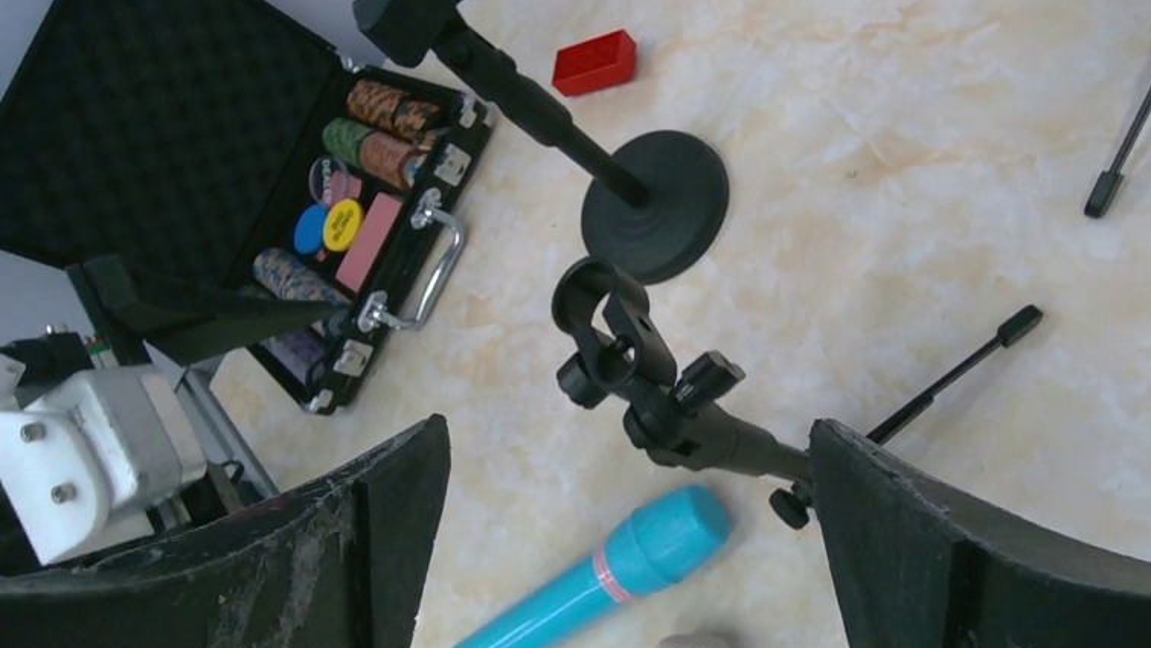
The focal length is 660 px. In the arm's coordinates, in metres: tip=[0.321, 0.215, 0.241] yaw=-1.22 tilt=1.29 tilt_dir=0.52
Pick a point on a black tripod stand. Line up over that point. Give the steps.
Black tripod stand: at (692, 436)
Spot straight below the gripper: (863, 522)
Gap right in the picture ≈ -0.013 m
Gap up in the picture ≈ 0.012 m
Picture right, in the arm's axes = (cos(yaw), sin(yaw)) = (cos(-1.22), sin(-1.22)) = (0.344, -0.939)
Picture up, in the arm's axes = (-sin(yaw), cos(yaw)) = (0.939, 0.344)
Move = gap right × picture right + gap up × picture up = -0.013 × (0.344, -0.939) + 0.012 × (0.939, 0.344) = (0.007, 0.016) m
Goal = tip + move = (0.321, 0.215) + (0.007, 0.016) = (0.328, 0.231) m
Distance to move = √(0.007² + 0.016²) = 0.017 m
Lined up before moving (within 0.02 m)? 0.017 < 0.02, so yes
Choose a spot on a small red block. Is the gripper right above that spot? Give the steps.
Small red block: at (599, 61)
Spot straight below the gripper: (863, 522)
Gap right in the picture ≈ -0.146 m
Gap up in the picture ≈ 0.342 m
Picture right, in the arm's axes = (cos(yaw), sin(yaw)) = (cos(-1.22), sin(-1.22)) = (0.344, -0.939)
Picture up, in the arm's axes = (-sin(yaw), cos(yaw)) = (0.939, 0.344)
Move = gap right × picture right + gap up × picture up = -0.146 × (0.344, -0.939) + 0.342 × (0.939, 0.344) = (0.271, 0.255) m
Goal = tip + move = (0.321, 0.215) + (0.271, 0.255) = (0.592, 0.470) m
Distance to move = √(0.271² + 0.255²) = 0.372 m
Lined up (within 0.02 m)? 0.372 ≥ 0.02, so no
